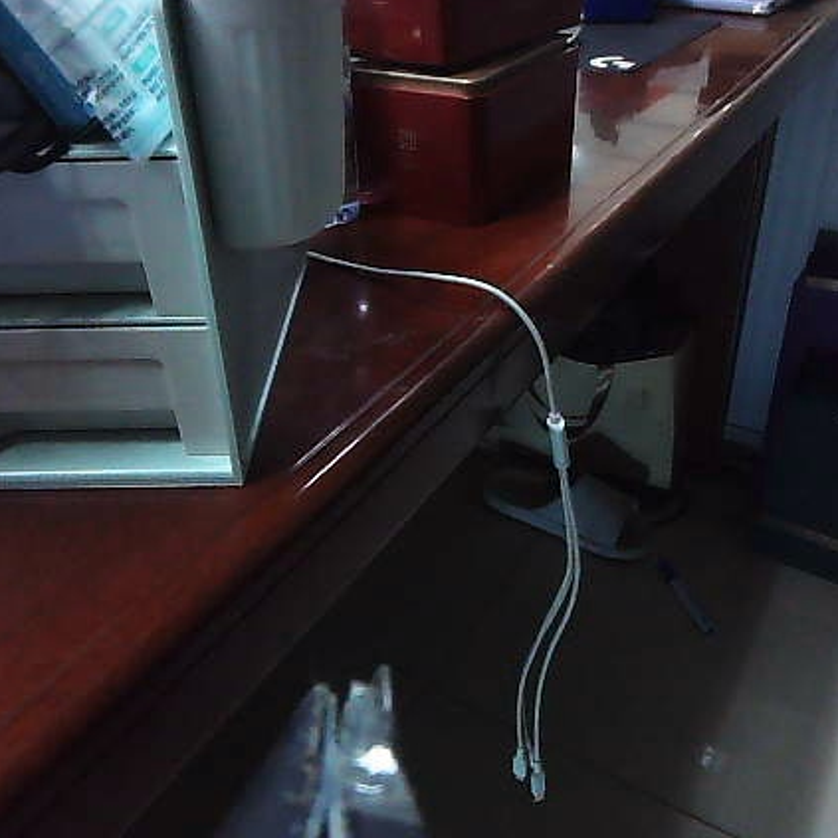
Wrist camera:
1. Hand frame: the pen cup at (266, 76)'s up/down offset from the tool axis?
Up: 0.051 metres.
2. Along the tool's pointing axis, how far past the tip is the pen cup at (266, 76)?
0.205 metres.
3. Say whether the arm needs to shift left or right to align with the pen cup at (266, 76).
Left.
